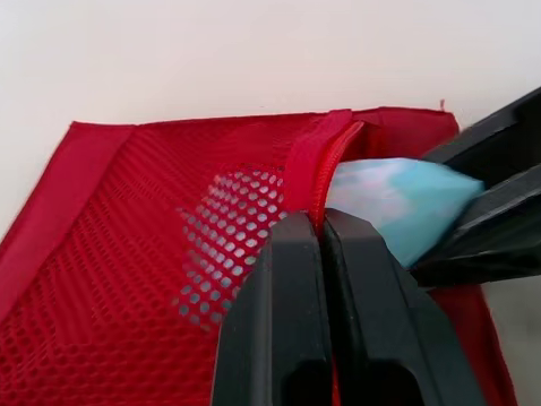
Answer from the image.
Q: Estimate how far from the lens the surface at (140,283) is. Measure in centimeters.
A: Maybe 15.2 cm.
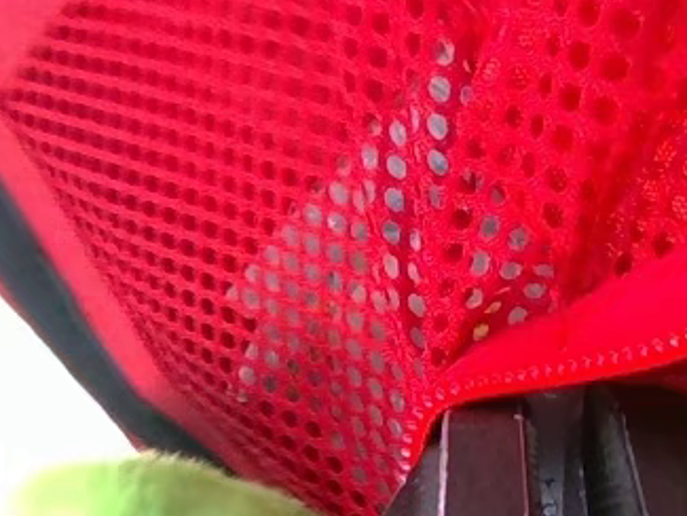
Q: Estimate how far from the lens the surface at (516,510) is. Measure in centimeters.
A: Maybe 6.3 cm.
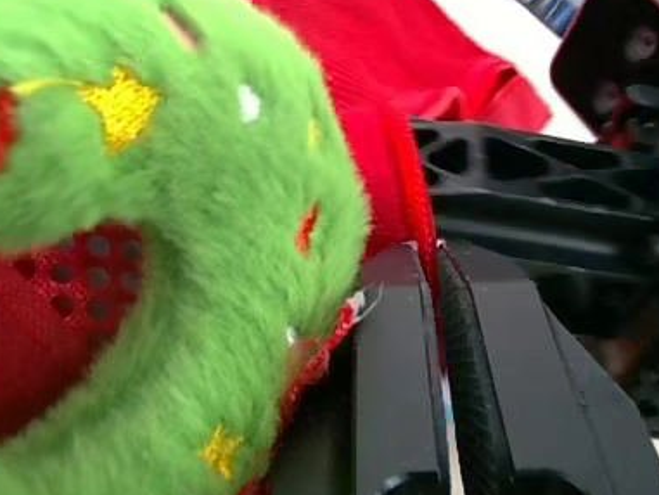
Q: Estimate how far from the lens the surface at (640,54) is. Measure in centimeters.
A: Maybe 13.8 cm.
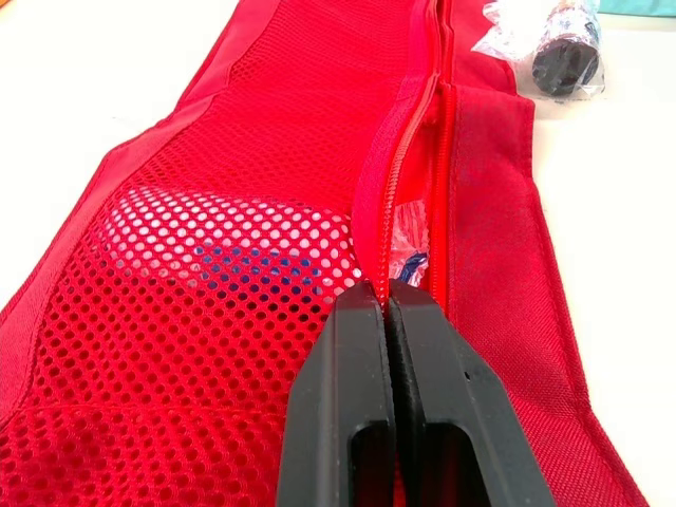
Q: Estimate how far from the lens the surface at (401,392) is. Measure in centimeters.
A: Maybe 6.4 cm.
